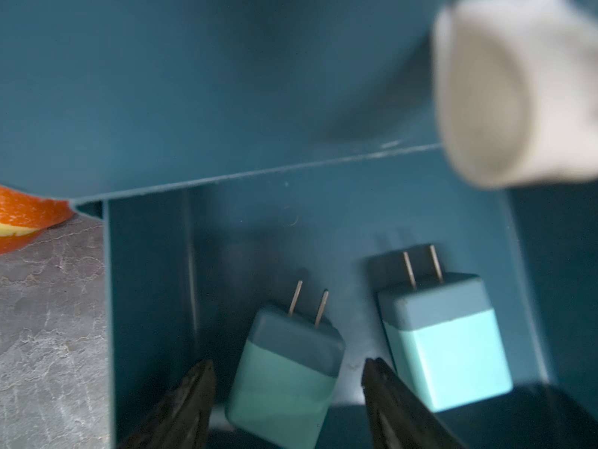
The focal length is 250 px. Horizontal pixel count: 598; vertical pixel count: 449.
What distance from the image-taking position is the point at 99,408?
18.8 centimetres

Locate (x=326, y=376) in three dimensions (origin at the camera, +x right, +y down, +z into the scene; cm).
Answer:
(1.1, 5.8, 10.3)

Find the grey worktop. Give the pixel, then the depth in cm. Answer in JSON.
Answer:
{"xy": [17, 330], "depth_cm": 19.8}

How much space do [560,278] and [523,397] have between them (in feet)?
0.19

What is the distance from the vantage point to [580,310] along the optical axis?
0.374 feet

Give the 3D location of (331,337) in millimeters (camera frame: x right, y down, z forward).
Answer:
(14, 45, 107)

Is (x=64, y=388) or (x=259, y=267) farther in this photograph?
(x=64, y=388)

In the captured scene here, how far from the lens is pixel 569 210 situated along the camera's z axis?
11.4 centimetres

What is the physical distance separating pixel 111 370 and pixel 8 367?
229 millimetres

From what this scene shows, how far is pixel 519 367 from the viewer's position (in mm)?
130

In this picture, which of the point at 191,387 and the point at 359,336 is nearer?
the point at 191,387

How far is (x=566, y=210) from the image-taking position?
0.377 feet

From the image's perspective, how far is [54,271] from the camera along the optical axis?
0.686ft

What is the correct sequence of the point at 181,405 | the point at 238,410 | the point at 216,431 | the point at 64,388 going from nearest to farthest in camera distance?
the point at 181,405
the point at 238,410
the point at 216,431
the point at 64,388

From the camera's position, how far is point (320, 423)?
102 mm

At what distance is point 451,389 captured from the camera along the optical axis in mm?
106

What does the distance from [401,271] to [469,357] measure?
4.4cm

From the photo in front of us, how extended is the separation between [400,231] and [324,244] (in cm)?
4.2
